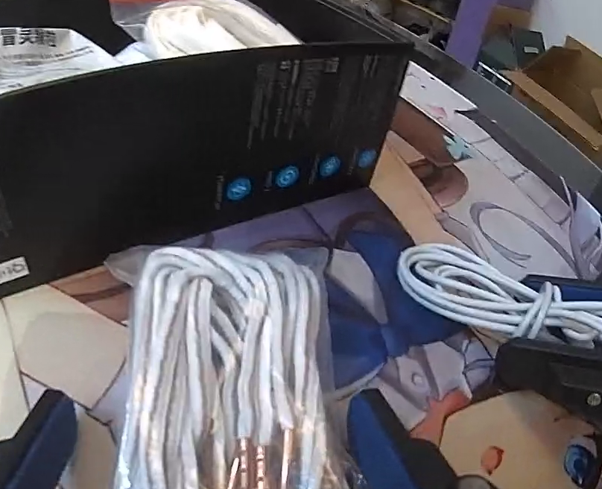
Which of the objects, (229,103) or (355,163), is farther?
(355,163)

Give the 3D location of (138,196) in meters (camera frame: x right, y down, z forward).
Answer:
(-0.053, -0.016, 0.144)

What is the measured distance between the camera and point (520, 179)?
264 mm

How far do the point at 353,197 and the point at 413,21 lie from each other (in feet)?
5.506

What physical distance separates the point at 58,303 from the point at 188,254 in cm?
5.1

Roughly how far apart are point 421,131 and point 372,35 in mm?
106

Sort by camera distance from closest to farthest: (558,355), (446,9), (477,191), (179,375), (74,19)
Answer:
1. (179,375)
2. (558,355)
3. (74,19)
4. (477,191)
5. (446,9)

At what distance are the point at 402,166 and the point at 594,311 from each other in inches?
4.94

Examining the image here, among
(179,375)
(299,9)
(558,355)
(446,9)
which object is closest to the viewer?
(179,375)

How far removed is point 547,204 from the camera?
9.95 inches

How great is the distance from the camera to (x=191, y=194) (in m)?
0.157

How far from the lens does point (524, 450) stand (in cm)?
13.7

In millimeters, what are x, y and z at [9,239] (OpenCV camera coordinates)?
(-89, -3, 121)

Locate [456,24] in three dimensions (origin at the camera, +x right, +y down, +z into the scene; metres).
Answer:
(0.532, -0.710, 1.314)

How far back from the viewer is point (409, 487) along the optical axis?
0.080 metres

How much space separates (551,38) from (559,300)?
1.559m

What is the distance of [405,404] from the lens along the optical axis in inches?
5.57

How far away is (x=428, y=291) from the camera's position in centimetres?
16.5

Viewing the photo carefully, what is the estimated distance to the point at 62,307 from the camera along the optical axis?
5.41 inches

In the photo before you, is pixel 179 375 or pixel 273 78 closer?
pixel 179 375

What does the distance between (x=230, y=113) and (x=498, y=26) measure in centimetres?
145.1

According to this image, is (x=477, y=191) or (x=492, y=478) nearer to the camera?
(x=492, y=478)

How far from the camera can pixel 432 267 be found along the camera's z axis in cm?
17.4
